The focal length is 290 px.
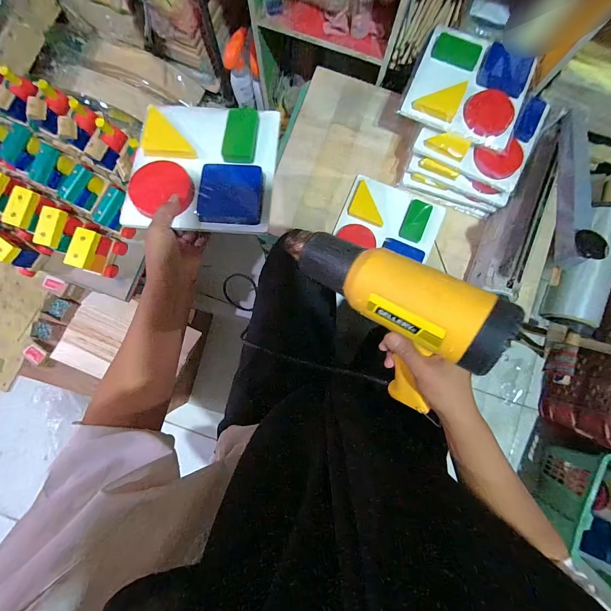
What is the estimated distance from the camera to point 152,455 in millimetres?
270

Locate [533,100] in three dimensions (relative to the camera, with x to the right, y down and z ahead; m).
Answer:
(0.425, -0.383, 0.546)

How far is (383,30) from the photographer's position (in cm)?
60.1

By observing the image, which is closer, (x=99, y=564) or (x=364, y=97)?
(x=99, y=564)

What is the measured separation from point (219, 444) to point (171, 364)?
0.15 m

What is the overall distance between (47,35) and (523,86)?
1249 mm

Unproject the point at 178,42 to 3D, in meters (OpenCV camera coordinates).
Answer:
(-0.374, -0.772, 0.856)

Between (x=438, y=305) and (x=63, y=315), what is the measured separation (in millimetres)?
889

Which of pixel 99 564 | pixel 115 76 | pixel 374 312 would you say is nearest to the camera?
pixel 99 564

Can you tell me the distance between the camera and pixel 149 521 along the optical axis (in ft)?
0.62

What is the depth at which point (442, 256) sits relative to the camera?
62.0cm

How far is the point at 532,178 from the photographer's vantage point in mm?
557

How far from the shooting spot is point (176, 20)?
2.544 ft

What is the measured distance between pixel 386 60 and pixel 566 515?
1.20 meters

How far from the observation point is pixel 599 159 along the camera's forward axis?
0.67 meters

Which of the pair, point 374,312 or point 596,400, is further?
point 596,400

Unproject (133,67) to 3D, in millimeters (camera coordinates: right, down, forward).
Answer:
(-507, -699, 857)

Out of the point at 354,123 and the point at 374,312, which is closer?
the point at 374,312

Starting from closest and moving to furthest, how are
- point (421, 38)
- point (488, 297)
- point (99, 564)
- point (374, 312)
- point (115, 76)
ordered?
point (99, 564), point (488, 297), point (374, 312), point (421, 38), point (115, 76)

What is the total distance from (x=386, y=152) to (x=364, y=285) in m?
0.50

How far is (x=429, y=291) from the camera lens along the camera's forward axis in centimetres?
25.1

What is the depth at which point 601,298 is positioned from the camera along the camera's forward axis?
682mm

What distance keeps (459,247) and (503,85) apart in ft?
1.01
